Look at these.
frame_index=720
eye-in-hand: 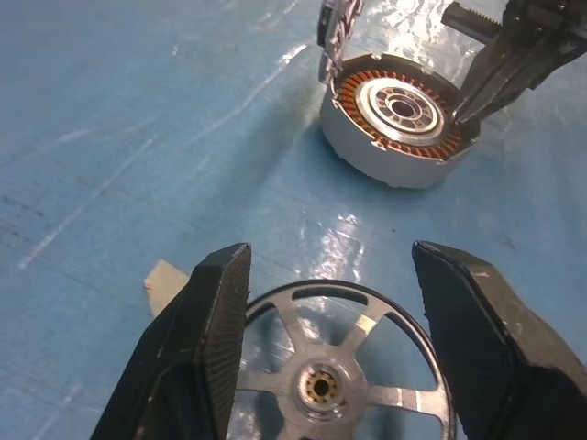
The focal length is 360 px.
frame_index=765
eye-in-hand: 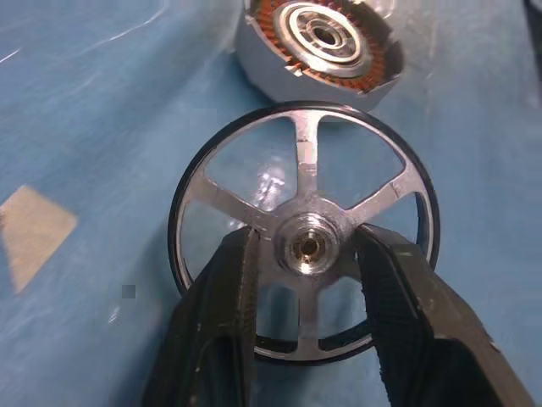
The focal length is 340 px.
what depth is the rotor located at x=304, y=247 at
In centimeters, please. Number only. 9.6
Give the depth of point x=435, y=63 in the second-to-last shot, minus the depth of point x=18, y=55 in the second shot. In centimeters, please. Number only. 14.4
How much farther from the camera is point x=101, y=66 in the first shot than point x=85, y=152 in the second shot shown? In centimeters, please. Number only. 6.8
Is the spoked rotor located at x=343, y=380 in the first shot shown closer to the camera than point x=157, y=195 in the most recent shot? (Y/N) Y
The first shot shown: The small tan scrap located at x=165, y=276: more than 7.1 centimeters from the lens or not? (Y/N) Y
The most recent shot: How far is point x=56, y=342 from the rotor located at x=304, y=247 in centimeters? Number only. 9.1
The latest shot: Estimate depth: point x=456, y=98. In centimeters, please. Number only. 27.9
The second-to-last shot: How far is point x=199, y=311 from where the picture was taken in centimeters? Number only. 7.0
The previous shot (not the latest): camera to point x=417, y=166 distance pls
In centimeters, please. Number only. 19.0
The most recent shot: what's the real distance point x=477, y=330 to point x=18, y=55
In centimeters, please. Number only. 20.9
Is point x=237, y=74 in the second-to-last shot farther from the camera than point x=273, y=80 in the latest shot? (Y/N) Y
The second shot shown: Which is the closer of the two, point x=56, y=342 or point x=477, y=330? point x=477, y=330
